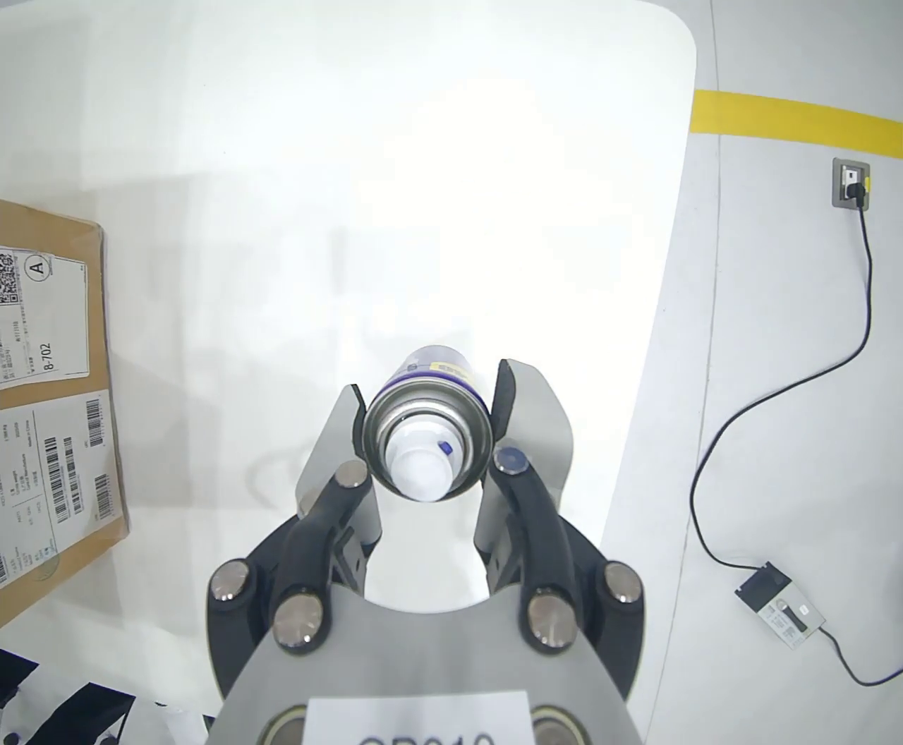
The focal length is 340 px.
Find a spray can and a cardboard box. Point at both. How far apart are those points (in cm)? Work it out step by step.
Spray can: pixel (427, 430), depth ≈ 9.2 cm
Cardboard box: pixel (61, 485), depth ≈ 20.6 cm
Difference across the image ≈ 24.9 cm
Depth difference = 20.6 − 9.2 = 11.4 cm
Total distance = √(difference across the image² + depth difference²) = √(24.9² + 11.4²) = 27.4 cm
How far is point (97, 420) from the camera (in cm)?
22.7
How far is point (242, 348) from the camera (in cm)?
22.3
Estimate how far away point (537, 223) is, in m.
0.203
